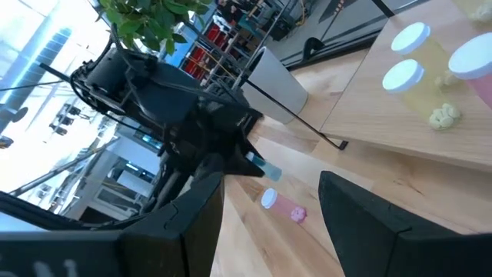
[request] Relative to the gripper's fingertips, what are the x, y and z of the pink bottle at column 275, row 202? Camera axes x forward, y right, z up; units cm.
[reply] (22.4, 2.4, -6.4)
